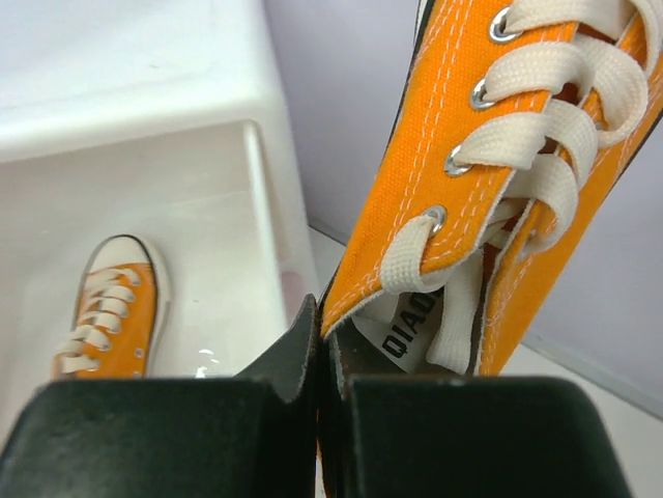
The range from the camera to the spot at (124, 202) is 457mm.
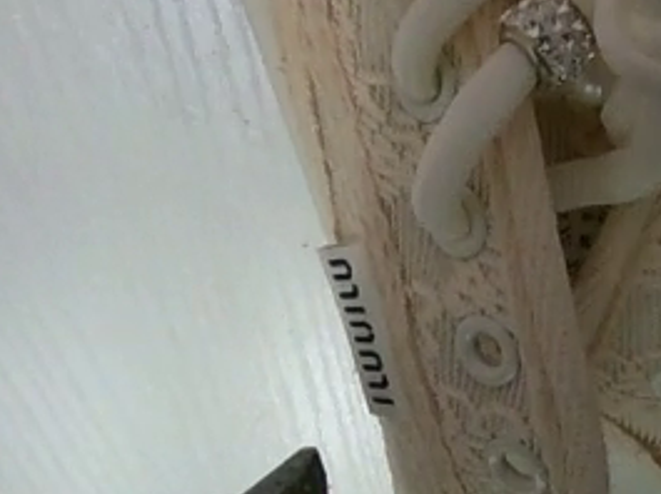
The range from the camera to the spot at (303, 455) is 143mm.
